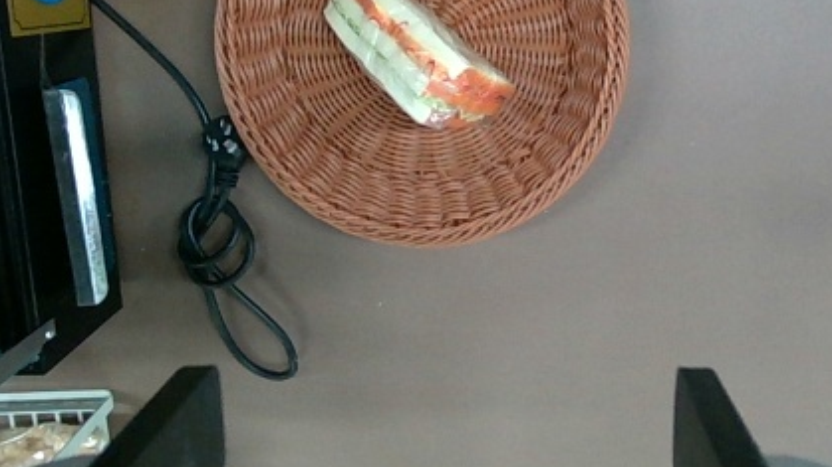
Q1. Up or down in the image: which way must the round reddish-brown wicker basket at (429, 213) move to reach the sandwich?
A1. Up

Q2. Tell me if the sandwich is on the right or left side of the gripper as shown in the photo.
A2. Left

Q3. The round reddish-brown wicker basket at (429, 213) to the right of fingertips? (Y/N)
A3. N

